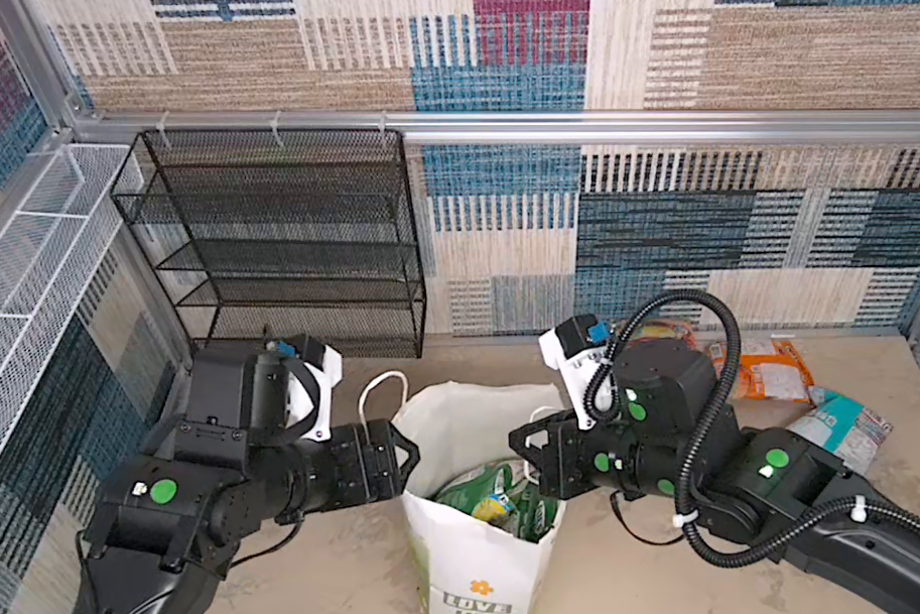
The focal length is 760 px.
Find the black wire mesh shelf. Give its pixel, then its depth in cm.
(276, 242), 112.9 cm
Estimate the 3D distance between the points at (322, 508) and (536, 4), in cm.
62.8
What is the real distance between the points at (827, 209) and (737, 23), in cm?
33.6
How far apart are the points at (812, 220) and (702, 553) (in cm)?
77.9
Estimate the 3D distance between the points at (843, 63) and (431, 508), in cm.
74.3
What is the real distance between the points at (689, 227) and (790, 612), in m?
0.565
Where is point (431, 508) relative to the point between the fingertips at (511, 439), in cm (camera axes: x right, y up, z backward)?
-7.7, -6.7, -1.5
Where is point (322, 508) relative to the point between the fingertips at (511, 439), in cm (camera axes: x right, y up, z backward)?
-15.2, -5.4, 9.6
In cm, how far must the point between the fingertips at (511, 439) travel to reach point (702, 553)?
24.4
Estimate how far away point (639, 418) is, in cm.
55.6
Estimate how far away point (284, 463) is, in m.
0.565
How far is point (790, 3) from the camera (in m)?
0.883
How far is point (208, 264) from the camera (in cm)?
111.4
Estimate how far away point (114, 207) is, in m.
0.876
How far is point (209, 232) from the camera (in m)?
1.108
